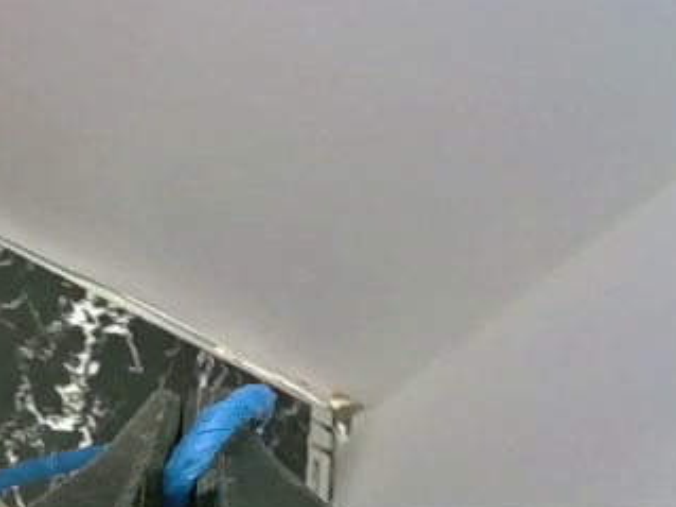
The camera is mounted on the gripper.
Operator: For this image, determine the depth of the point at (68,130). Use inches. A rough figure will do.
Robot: 27
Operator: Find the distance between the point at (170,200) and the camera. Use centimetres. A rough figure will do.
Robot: 73
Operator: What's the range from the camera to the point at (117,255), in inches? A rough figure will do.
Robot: 30
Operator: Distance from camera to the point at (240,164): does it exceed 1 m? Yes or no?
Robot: no
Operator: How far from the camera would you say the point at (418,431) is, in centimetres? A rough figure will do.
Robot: 78
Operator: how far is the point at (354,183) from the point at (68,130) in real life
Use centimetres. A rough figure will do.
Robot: 24
